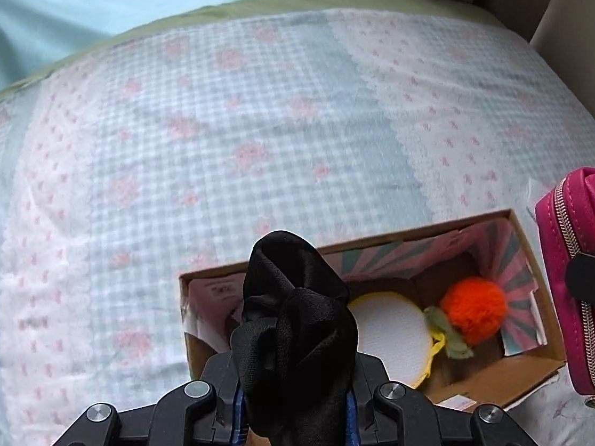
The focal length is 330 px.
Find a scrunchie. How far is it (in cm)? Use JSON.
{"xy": [296, 346], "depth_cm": 8.4}
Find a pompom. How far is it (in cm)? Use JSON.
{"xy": [474, 309], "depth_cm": 28.1}
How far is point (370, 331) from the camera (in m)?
0.308
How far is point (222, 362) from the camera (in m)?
0.092
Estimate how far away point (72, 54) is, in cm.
49.8
